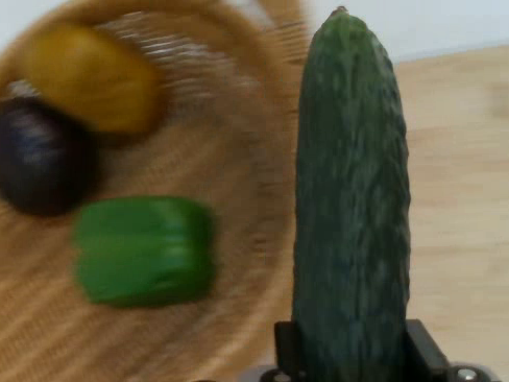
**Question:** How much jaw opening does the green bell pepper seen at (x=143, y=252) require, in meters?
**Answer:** It's about 0.081 meters across.

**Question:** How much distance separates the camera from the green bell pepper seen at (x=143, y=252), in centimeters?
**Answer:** Roughly 36.4 centimeters.

